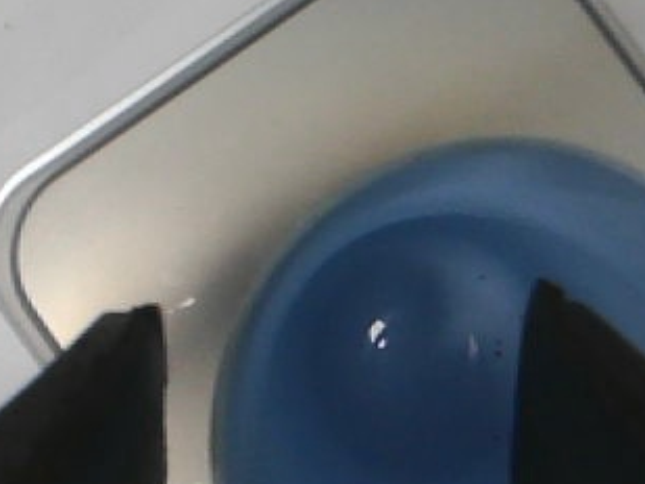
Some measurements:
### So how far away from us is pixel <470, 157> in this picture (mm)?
It's about 135 mm away.

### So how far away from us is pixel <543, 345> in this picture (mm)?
It's about 119 mm away.

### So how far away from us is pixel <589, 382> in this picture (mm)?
It's about 103 mm away.

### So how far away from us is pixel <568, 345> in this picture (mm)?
It's about 112 mm away.

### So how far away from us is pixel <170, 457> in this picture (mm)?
It's about 213 mm away.

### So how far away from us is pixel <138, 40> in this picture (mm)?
It's about 245 mm away.

